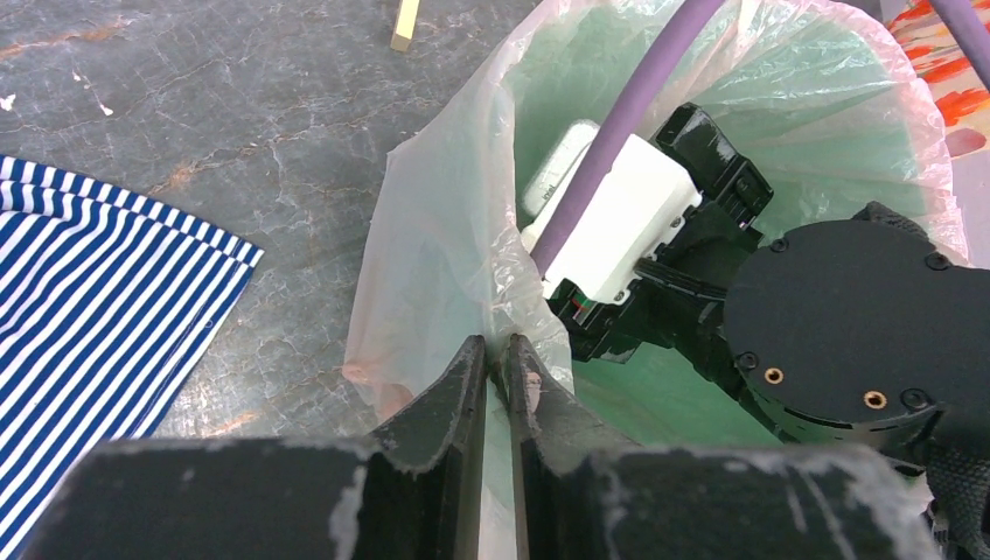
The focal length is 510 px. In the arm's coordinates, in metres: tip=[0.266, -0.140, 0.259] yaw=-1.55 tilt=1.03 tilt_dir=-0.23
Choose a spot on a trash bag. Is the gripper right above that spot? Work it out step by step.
Trash bag: pixel (795, 70)
Going straight down, the gripper lands at: (370, 338)
Gap right in the picture ≈ 0.141 m
Gap up in the picture ≈ 0.115 m
Picture right, in the arm's axes = (cos(yaw), sin(yaw)) = (cos(-1.55), sin(-1.55)) = (0.021, -1.000)
Picture up, in the arm's axes = (-sin(yaw), cos(yaw)) = (1.000, 0.021)
Move = gap right × picture right + gap up × picture up = 0.141 × (0.021, -1.000) + 0.115 × (1.000, 0.021) = (0.118, -0.139) m
New position = tip + move = (0.266, -0.140) + (0.118, -0.139) = (0.384, -0.279) m
Distance to move = √(0.118² + (-0.139)²) = 0.182 m
Lined up (within 0.02 m)? 0.182 ≥ 0.02, so no
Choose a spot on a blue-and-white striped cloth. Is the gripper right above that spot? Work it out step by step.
Blue-and-white striped cloth: pixel (125, 274)
Going straight down, the gripper lands at: (370, 338)
Gap right in the picture ≈ -0.152 m
Gap up in the picture ≈ 0.040 m
Picture right, in the arm's axes = (cos(yaw), sin(yaw)) = (cos(-1.55), sin(-1.55)) = (0.021, -1.000)
Picture up, in the arm's axes = (-sin(yaw), cos(yaw)) = (1.000, 0.021)
Move = gap right × picture right + gap up × picture up = -0.152 × (0.021, -1.000) + 0.040 × (1.000, 0.021) = (0.037, 0.153) m
New position = tip + move = (0.266, -0.140) + (0.037, 0.153) = (0.303, 0.013) m
Distance to move = √(0.037² + 0.153²) = 0.157 m
Lined up (within 0.02 m)? 0.157 ≥ 0.02, so no
